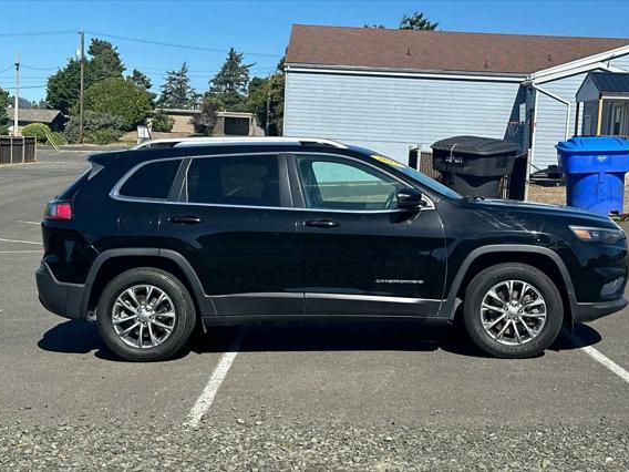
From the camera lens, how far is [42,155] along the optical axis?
5675cm

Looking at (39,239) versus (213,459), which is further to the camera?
(39,239)

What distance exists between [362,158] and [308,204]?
597 mm

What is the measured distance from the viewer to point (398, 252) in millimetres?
6282

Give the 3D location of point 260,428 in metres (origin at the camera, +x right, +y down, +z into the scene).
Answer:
(-0.34, 1.21, 4.99)

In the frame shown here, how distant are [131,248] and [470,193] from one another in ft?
29.4

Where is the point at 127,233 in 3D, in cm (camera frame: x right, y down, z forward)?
(-152, -2, 646)

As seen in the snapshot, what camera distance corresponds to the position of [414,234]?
20.6 ft

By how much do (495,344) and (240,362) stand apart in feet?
6.82

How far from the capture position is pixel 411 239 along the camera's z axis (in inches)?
247

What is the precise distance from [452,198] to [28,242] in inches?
427

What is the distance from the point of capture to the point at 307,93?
2816 cm

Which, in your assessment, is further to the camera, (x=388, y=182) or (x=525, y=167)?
(x=525, y=167)

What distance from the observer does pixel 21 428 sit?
5.10m

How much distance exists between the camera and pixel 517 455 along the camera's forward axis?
447cm

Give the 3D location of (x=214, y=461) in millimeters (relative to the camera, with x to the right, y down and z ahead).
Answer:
(-567, 1274, 4479)

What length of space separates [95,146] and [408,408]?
71.6 m

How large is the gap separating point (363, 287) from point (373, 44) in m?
25.4

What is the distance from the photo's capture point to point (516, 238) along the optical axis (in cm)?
626

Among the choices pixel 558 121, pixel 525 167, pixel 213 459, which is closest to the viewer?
pixel 213 459

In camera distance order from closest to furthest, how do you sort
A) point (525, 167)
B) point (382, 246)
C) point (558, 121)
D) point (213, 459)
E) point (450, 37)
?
1. point (213, 459)
2. point (382, 246)
3. point (525, 167)
4. point (558, 121)
5. point (450, 37)

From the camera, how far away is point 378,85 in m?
28.0

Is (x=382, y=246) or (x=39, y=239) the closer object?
(x=382, y=246)
